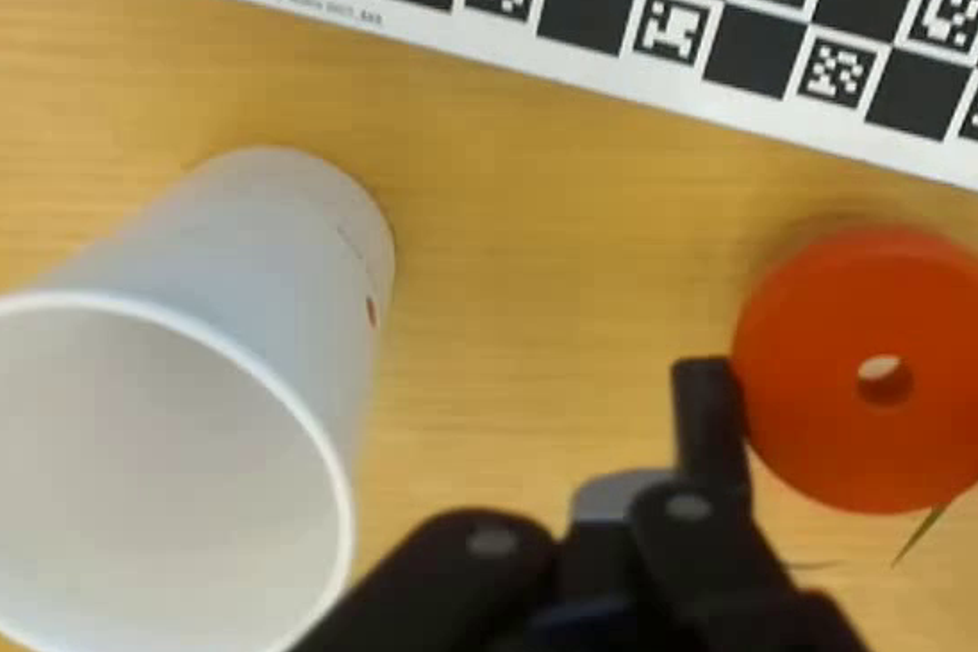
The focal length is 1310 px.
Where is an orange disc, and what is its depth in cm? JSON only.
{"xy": [887, 336], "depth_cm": 15.6}
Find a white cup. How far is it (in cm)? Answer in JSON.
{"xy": [125, 408], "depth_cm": 30.8}
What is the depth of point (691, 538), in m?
0.121
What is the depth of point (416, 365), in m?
0.355
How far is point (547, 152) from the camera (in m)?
0.325
